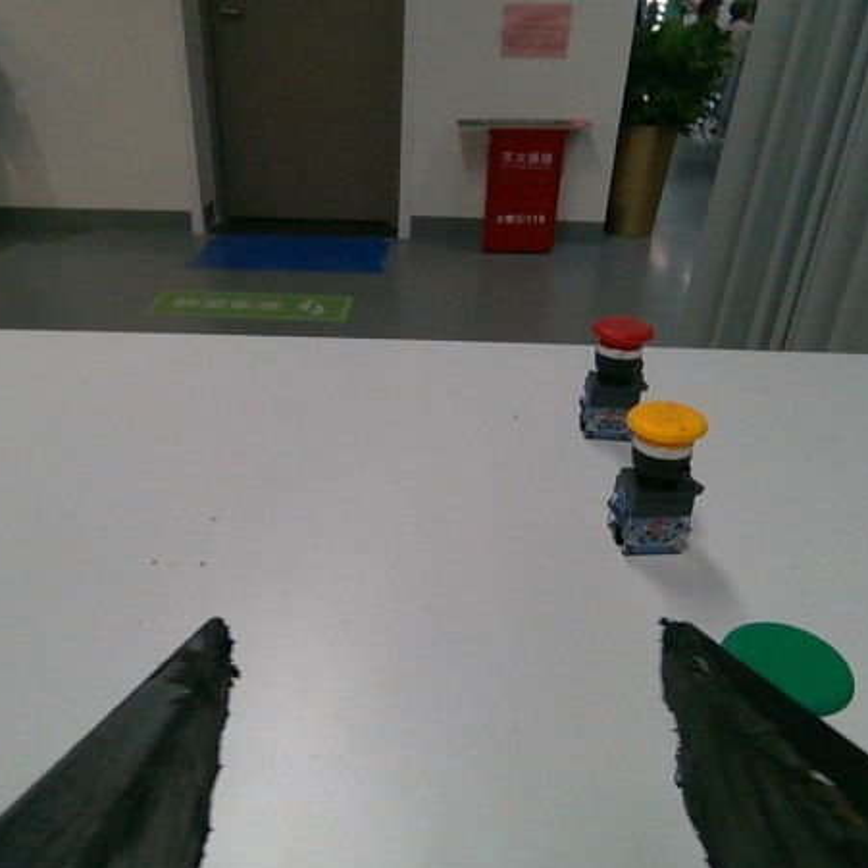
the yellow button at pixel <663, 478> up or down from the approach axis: down
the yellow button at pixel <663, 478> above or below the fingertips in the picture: above
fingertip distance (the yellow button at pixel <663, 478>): 12.2 in
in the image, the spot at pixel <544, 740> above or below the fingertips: below
